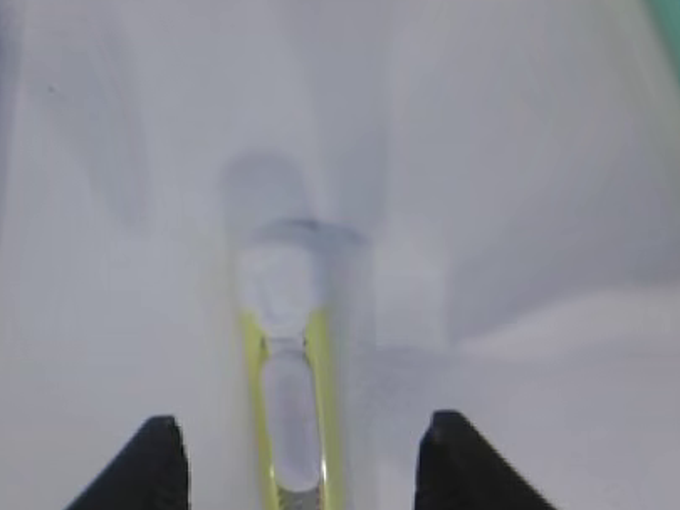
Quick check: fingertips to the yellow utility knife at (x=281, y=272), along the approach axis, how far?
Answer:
2.2 cm
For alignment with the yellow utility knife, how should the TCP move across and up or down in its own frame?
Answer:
0.2 cm to the left and 1.6 cm up
